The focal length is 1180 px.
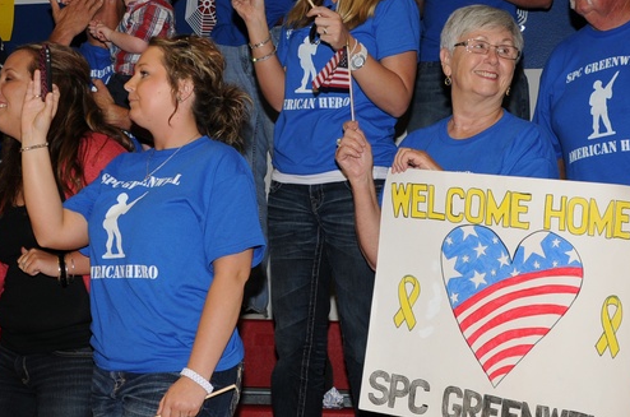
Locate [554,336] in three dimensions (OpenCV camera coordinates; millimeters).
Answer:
(676, 360, 3314)

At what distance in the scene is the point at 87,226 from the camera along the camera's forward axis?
12.0 feet

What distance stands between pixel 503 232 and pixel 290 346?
42.4 inches

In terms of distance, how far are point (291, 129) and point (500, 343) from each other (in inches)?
47.8

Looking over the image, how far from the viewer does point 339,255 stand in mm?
4070

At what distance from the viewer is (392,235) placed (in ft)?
11.7

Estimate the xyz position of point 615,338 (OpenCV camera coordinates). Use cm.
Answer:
(82, 36, 321)

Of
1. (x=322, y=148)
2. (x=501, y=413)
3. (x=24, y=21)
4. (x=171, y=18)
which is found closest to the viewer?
(x=501, y=413)

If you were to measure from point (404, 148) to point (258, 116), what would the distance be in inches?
80.7

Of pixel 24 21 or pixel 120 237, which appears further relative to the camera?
pixel 24 21

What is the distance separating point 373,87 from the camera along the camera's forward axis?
12.9ft

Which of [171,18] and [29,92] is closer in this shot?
[29,92]

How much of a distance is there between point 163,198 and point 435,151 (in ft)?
2.79

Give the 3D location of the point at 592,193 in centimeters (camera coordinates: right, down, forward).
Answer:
(78, -4, 327)

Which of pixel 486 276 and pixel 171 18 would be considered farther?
pixel 171 18

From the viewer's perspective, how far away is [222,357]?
3.43 metres

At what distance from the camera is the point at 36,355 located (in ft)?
12.3

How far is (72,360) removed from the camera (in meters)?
3.73

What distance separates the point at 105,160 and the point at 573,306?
1.61m

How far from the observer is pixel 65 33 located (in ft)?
18.0

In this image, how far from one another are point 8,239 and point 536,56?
3228mm

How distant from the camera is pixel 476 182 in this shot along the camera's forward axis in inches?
134

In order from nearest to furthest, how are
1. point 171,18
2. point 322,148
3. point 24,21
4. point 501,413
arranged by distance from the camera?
point 501,413, point 322,148, point 171,18, point 24,21
